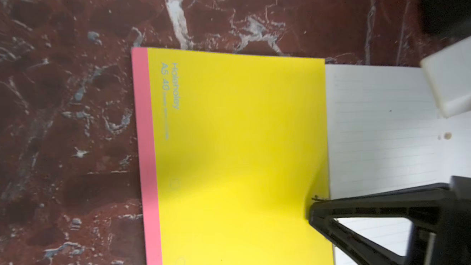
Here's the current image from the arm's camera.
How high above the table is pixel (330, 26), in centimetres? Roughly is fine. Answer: Its height is 0cm.
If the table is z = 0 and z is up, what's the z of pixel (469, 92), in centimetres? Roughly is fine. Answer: It's 9cm up.
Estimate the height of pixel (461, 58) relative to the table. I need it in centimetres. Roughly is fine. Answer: It's 9cm up.
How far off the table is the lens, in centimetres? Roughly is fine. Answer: It's 16cm up.
